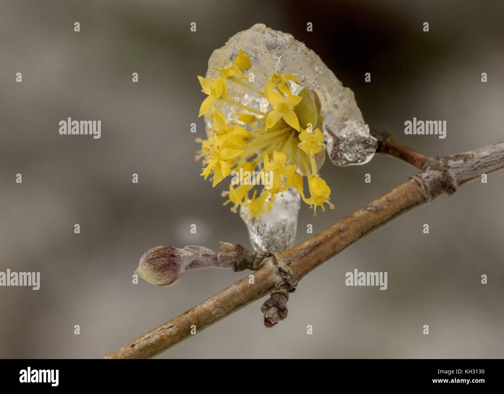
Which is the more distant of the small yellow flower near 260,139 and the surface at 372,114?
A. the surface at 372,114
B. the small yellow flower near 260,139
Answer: A
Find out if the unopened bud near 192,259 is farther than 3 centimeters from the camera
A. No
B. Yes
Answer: B
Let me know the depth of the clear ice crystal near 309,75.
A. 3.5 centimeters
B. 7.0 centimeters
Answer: B
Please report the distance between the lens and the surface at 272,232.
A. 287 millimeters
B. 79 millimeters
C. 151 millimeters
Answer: B
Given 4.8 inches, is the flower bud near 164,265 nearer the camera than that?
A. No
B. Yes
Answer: B
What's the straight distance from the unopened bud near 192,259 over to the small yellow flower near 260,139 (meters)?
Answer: 0.014 meters.
